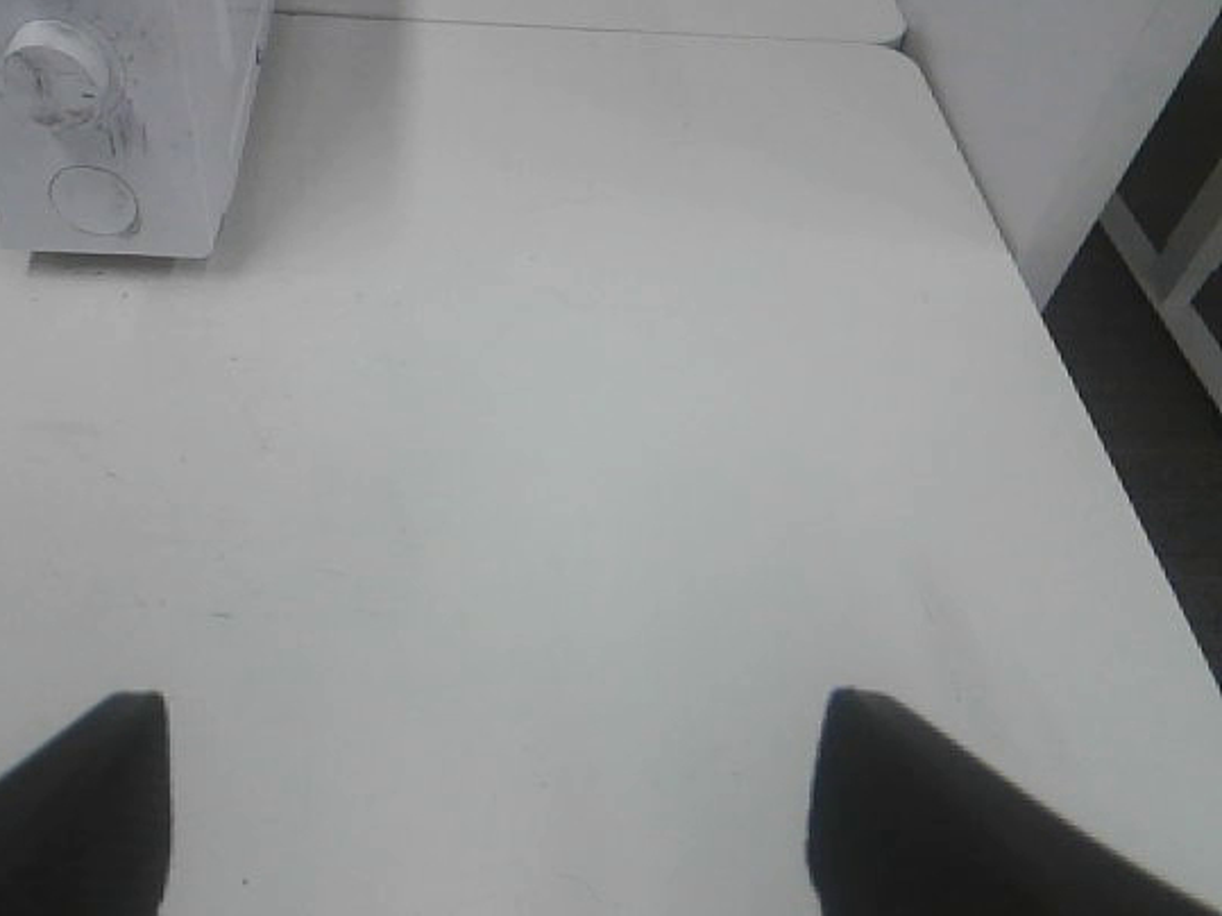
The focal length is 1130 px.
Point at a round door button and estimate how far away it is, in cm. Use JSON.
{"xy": [96, 202], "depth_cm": 48.2}
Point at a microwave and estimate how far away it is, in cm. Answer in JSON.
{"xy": [80, 103], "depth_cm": 42.8}
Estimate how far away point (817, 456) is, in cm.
47.4
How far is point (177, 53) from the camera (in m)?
0.431
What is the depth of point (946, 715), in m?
0.398
